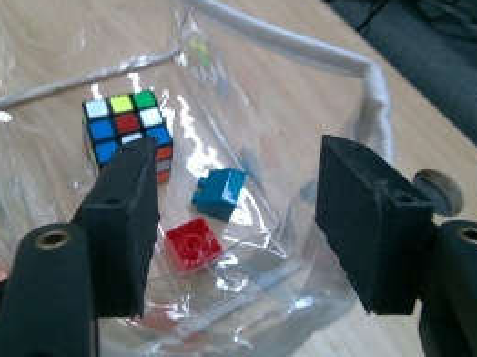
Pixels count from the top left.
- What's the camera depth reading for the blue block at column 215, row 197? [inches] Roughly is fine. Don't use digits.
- twelve inches
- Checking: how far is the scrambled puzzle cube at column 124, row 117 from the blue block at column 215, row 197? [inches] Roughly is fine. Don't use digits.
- four inches
